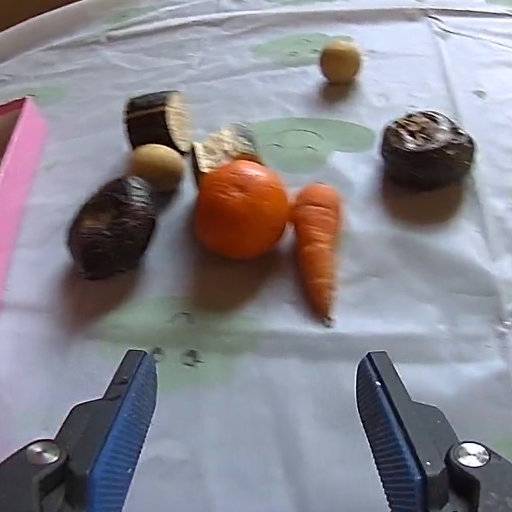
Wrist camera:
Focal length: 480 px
<question>Taking horizontal pixel position as a number rising toward the right, does the dark wrinkled fruit seen at <114, 224> score higher than the carrot?</question>
<answer>no</answer>
<question>From the camera's view, which of the two is not the rightmost: the carrot or the dark wrinkled fruit seen at <114, 224>?</question>
<answer>the dark wrinkled fruit</answer>
